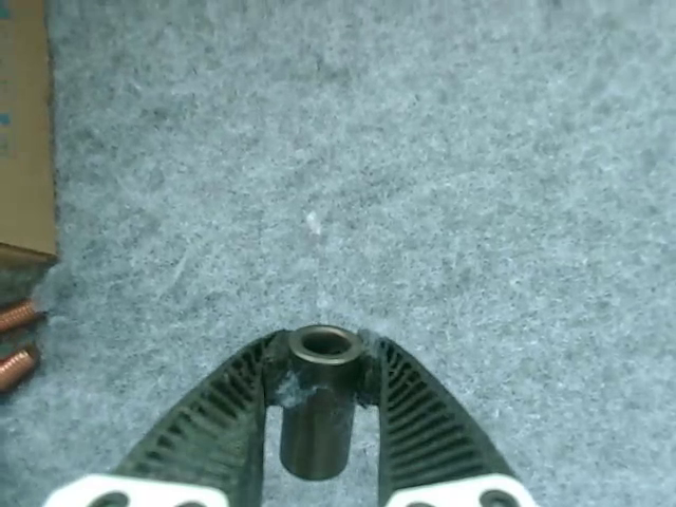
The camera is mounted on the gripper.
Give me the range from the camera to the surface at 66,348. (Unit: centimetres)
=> 18.3 cm
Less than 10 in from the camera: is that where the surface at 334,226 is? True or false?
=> True
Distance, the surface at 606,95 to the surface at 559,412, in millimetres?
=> 119 mm
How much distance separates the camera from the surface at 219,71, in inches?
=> 7.7 in
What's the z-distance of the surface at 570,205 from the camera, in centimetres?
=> 17.6 cm
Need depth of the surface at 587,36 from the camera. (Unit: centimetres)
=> 18.6 cm
